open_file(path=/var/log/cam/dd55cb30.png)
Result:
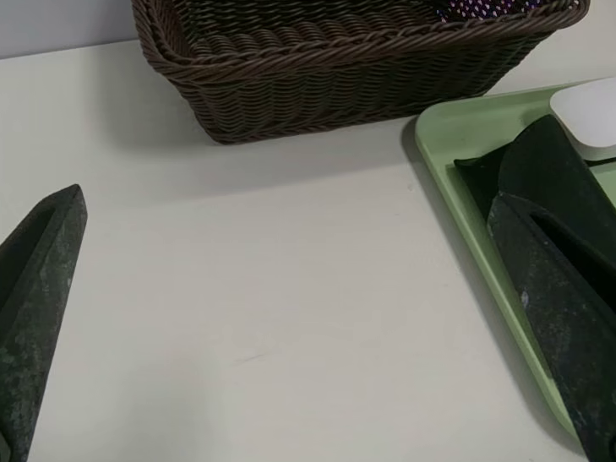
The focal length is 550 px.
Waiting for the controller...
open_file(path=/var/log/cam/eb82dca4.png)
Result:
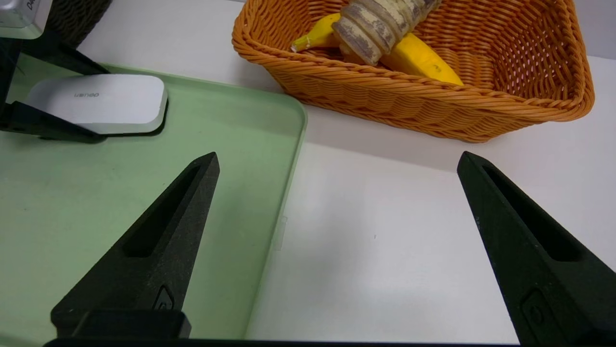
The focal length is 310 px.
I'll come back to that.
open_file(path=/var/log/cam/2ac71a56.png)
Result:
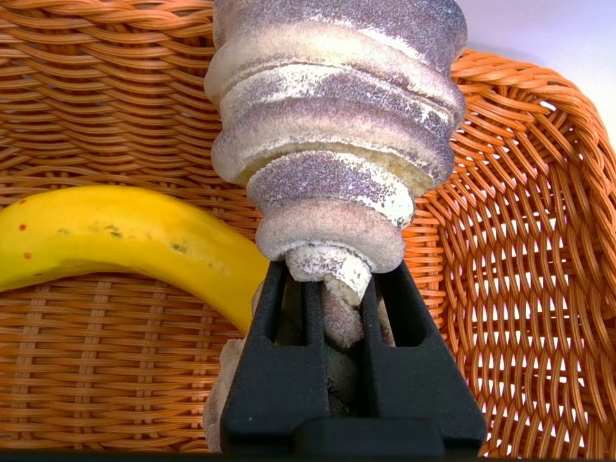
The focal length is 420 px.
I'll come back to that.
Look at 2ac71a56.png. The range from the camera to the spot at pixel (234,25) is 9.1 cm.
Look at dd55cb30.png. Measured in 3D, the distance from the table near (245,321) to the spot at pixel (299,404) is 5.9 cm.
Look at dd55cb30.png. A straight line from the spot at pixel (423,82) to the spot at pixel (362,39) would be 8.0 cm long.
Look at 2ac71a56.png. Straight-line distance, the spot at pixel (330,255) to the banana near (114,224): 9.9 cm.
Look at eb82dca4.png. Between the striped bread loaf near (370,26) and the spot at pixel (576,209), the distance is 25.4 cm.
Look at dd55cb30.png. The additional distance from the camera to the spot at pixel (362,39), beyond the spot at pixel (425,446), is 4.6 cm.
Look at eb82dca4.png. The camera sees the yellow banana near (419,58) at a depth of 30.8 cm.
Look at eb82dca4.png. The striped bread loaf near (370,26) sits 28.7 cm from the camera.
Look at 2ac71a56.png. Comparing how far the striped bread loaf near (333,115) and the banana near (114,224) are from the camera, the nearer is the striped bread loaf.
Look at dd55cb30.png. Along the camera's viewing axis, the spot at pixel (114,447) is 28.1 cm out.
